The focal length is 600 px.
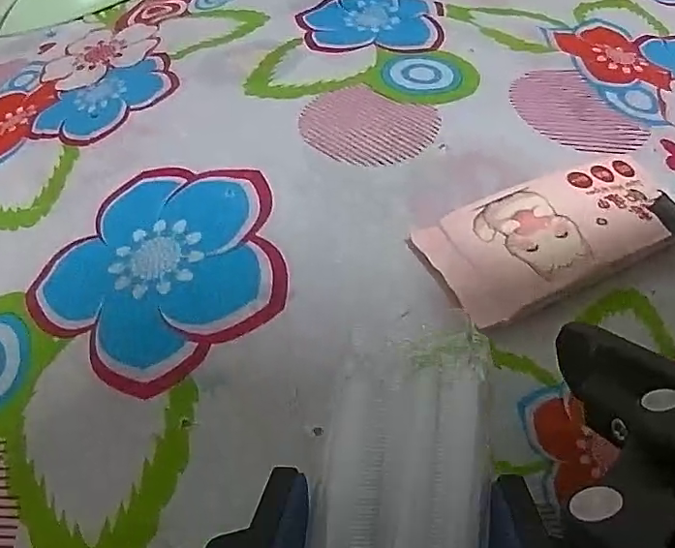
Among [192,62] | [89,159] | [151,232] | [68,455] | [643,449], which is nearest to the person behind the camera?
[643,449]

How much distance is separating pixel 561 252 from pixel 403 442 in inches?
2.99

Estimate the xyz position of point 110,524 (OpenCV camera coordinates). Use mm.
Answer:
(-56, 58, 127)

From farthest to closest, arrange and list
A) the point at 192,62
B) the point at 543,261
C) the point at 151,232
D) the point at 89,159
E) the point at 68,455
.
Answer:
the point at 192,62 → the point at 89,159 → the point at 151,232 → the point at 543,261 → the point at 68,455

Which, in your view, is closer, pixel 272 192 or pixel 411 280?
pixel 411 280

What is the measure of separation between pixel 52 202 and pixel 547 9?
0.268 metres

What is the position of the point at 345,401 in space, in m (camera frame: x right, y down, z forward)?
(0.002, 0.029, 0.132)

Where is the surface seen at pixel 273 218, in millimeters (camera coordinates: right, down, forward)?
(-20, -18, 190)

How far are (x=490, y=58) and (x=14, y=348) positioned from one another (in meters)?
0.226

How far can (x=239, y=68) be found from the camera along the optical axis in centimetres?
26.2

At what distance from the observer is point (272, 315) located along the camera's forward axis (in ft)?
0.539

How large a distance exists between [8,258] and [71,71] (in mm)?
141

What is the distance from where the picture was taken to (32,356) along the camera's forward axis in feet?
0.530

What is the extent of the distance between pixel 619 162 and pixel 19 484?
21.1 centimetres

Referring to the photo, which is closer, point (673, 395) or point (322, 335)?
point (673, 395)

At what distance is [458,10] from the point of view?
0.960 ft

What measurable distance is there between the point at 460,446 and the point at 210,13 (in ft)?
0.943

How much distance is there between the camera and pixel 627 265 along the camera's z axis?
0.167 metres

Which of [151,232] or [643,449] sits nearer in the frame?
[643,449]

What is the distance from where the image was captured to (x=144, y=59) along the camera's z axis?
0.282m

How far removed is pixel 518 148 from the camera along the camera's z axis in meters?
0.207

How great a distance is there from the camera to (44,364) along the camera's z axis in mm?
159

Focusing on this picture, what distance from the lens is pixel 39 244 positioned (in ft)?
0.635
